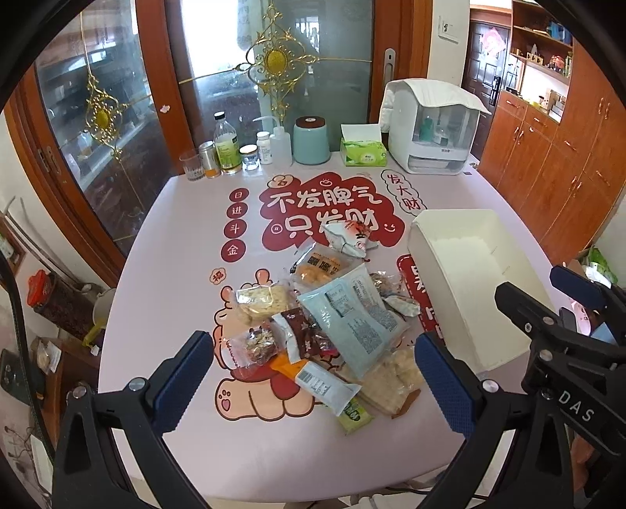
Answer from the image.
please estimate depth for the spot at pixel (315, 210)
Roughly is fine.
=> 56 centimeters
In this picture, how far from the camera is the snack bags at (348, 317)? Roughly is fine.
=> 33 centimeters
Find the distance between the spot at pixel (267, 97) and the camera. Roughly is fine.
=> 59 centimeters
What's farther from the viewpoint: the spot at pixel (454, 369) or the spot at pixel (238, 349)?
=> The spot at pixel (238, 349)
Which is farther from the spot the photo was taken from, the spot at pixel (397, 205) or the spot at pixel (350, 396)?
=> The spot at pixel (397, 205)
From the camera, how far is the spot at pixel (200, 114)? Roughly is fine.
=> 59 centimeters
